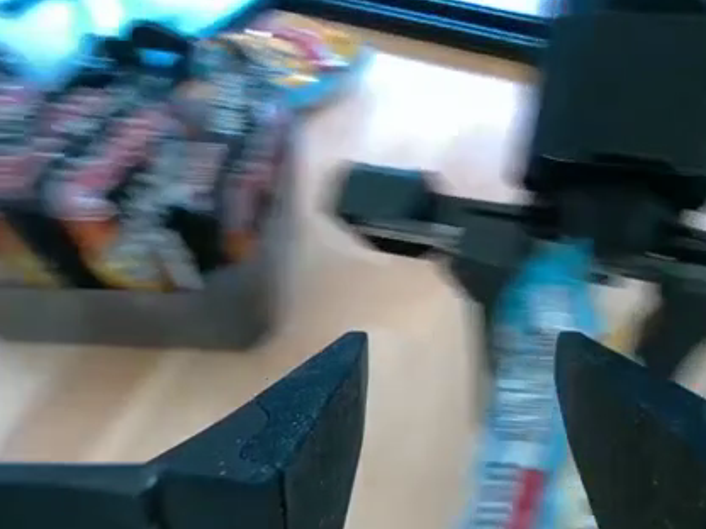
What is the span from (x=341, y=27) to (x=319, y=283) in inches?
13.89

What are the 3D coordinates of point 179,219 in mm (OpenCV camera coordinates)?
(-75, -20, 248)

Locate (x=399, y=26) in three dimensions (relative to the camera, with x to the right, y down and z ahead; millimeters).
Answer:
(50, -253, 576)

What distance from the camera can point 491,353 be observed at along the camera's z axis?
0.17m

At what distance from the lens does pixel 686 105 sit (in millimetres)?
121

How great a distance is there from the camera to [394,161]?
441 millimetres

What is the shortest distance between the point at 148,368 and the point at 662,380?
29.4 centimetres

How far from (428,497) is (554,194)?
0.17m

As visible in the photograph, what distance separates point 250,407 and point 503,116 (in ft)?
1.52

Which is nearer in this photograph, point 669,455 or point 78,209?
point 669,455

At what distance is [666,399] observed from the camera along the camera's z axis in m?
0.07

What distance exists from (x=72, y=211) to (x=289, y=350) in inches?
5.26

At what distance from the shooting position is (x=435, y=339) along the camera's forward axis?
1.083ft

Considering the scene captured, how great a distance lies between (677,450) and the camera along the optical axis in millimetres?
62

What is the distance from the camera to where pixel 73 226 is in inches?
10.82

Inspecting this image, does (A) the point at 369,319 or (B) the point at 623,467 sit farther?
(A) the point at 369,319

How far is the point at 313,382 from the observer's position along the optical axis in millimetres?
83

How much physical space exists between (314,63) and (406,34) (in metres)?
0.16

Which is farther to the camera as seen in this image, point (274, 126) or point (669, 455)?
point (274, 126)

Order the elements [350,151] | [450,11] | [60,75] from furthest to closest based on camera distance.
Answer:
[450,11] → [350,151] → [60,75]

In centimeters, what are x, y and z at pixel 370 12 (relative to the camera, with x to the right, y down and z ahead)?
(2.0, -26.8, 57.9)

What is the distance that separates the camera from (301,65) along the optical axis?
0.47m

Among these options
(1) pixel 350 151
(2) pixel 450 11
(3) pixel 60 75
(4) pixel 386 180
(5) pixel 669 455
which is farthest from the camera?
(2) pixel 450 11
